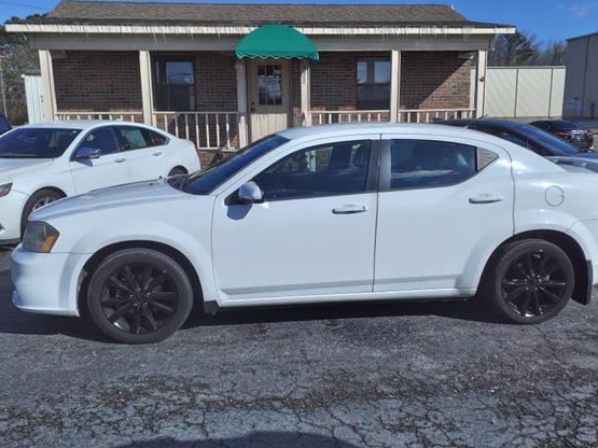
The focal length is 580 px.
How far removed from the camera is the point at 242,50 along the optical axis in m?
12.1

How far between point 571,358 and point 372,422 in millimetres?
1643

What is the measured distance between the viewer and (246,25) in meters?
12.7

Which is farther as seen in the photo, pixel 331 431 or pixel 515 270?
pixel 515 270

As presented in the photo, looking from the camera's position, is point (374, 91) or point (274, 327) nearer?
point (274, 327)

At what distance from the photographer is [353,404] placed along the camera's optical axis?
330 centimetres

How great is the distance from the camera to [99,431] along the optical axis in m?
3.10

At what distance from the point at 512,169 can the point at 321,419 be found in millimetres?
2401

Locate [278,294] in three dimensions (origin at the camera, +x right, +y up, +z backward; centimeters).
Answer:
(-15, -51, -423)

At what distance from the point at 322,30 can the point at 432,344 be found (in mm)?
10073

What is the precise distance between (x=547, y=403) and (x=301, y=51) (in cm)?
1004

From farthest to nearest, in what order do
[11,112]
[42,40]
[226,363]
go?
[11,112]
[42,40]
[226,363]

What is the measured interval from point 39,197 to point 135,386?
4324mm

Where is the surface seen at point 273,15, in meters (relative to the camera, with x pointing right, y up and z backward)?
(-0.65, 5.30, -14.83)

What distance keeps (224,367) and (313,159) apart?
1.59 metres

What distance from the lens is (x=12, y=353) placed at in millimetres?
4143

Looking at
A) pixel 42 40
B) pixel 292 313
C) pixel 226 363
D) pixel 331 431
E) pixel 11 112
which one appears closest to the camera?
pixel 331 431

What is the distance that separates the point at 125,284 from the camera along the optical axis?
412 centimetres

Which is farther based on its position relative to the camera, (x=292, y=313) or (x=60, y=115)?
(x=60, y=115)

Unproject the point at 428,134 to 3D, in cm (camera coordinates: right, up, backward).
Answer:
(98, 68, -436)

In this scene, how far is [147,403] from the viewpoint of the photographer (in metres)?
3.38

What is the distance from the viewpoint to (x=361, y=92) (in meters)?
15.3

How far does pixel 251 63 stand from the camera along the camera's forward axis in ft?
47.8
